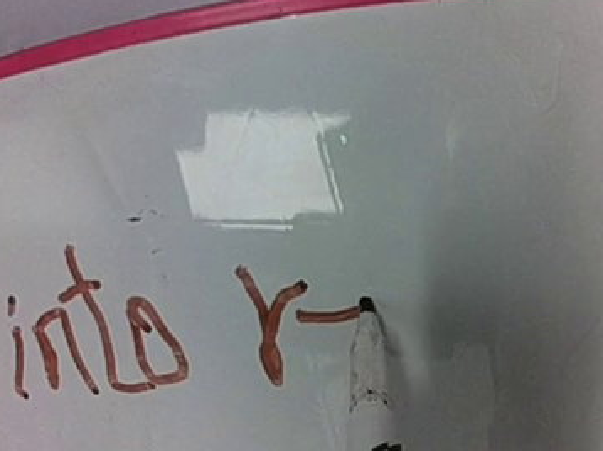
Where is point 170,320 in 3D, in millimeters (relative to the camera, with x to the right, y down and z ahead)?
(-35, 25, 150)

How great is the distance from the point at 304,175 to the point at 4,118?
87mm

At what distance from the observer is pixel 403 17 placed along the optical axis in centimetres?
12.5

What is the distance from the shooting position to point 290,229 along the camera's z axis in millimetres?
140

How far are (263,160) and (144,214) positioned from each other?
0.035m

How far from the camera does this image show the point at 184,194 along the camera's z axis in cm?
14.2

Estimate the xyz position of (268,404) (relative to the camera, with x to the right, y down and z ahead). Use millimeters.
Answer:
(-9, 47, 150)

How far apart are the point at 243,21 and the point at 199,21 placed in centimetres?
1.1

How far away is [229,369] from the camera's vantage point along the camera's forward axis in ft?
0.491

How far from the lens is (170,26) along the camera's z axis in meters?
0.135

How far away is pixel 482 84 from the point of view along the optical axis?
125 millimetres

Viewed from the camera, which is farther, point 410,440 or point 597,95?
point 410,440

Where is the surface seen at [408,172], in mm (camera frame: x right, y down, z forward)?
(25, -12, 132)

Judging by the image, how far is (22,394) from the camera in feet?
0.539

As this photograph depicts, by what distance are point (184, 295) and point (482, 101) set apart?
88mm

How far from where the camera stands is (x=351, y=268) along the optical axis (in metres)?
0.139

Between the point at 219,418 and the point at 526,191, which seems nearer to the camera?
the point at 526,191

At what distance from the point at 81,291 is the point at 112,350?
0.018 meters

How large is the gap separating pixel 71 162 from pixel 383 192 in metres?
0.081

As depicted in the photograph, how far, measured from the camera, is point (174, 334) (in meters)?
0.150
